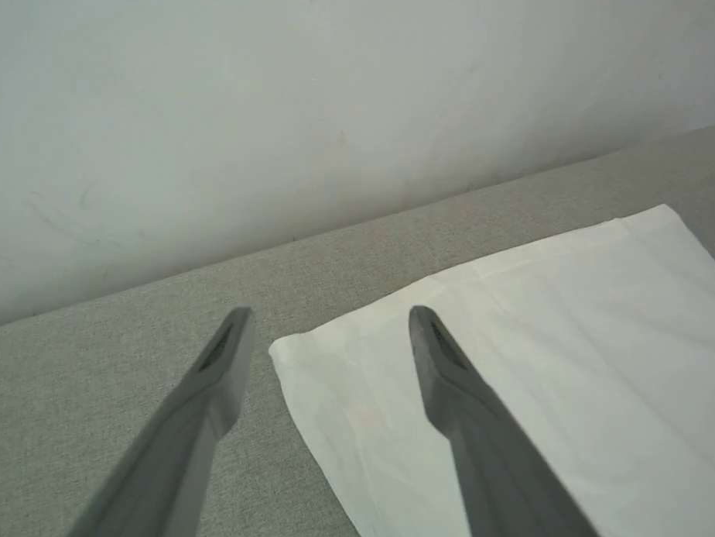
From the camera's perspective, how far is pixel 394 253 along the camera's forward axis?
0.301 m

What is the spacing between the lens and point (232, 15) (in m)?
0.234

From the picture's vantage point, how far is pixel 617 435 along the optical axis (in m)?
0.232

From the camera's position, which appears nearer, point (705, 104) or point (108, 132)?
point (108, 132)

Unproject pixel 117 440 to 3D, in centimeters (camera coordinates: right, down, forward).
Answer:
(-13.6, 9.7, 21.0)

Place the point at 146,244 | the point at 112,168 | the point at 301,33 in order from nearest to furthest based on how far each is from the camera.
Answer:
the point at 301,33, the point at 112,168, the point at 146,244

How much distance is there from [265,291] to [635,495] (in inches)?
10.08

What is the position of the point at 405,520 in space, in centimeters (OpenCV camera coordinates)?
(2.5, 13.2, 20.0)

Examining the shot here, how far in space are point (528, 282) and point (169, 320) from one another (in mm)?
257

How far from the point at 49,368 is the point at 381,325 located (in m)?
0.210

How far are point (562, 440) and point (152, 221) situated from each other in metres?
0.380

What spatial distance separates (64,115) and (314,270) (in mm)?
205

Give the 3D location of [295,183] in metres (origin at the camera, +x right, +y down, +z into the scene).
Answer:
(-0.064, -0.087, 0.385)

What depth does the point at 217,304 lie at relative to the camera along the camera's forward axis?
0.858 ft

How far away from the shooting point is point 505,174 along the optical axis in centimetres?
49.2

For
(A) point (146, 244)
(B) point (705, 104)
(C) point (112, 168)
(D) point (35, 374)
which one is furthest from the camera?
(B) point (705, 104)

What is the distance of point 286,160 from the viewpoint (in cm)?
35.5

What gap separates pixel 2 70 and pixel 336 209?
303 mm

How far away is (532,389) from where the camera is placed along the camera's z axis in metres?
0.241

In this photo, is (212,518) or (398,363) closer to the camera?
(212,518)

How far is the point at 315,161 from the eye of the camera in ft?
1.205

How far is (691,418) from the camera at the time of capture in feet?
0.799
